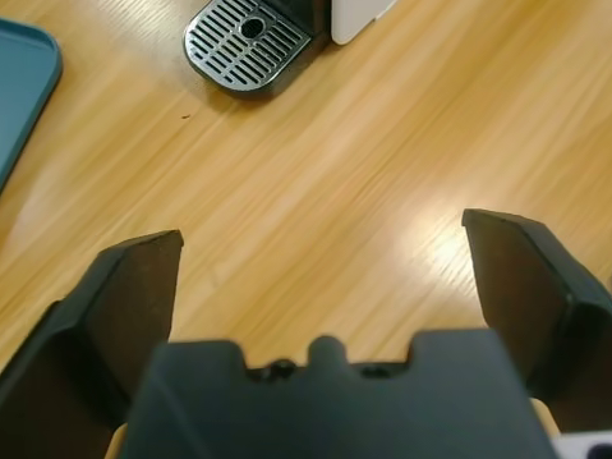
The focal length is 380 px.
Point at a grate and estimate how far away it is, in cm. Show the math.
Location: (239, 42)
Edges: (212, 79), (269, 8)
Size in pixels = √((269 − 212)² + (79 − 8)²) = 91 px
Physical size ≈ 7.3 cm
Distance from the camera = focal length × physical size ÷ size in pixels = 380 × 7.3 ÷ 91 = 30.5 cm
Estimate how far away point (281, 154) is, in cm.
30.0
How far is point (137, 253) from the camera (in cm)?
9.6
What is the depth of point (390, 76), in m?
0.31
